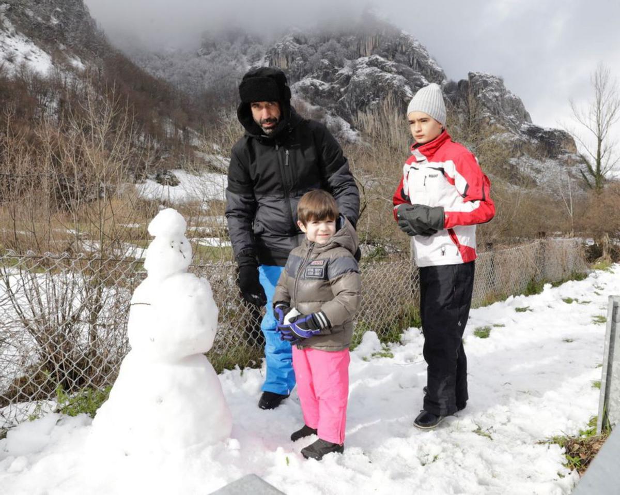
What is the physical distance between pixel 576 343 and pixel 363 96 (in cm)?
6208

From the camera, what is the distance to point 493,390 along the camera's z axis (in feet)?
9.94

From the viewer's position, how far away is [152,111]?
3900 centimetres

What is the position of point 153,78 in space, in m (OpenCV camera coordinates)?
(-19.04, -20.45, 49.56)

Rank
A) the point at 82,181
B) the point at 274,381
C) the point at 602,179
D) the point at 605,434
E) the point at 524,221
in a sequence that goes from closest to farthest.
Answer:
the point at 605,434 → the point at 274,381 → the point at 82,181 → the point at 524,221 → the point at 602,179

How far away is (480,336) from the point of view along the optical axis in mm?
4465

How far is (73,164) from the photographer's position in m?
4.20

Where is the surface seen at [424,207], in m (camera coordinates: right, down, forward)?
(0.67, -0.23, 2.36)

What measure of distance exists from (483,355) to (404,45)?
85573 millimetres

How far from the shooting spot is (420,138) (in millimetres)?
2494

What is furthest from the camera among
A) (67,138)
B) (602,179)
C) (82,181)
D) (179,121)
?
(179,121)

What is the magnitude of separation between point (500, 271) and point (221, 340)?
5815 mm

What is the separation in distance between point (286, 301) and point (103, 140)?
312cm

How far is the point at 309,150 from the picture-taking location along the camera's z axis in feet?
8.48

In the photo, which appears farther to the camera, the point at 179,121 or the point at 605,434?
the point at 179,121

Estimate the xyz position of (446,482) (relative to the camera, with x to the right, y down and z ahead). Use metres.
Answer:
(0.65, 1.12, 1.94)

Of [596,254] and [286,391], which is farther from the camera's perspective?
[596,254]

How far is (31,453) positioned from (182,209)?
4743mm

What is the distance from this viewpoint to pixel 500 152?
1264 cm

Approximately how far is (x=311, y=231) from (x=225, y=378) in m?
1.52

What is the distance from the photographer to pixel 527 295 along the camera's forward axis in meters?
7.83

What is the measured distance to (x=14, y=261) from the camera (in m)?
3.30

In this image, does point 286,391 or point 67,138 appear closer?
point 286,391
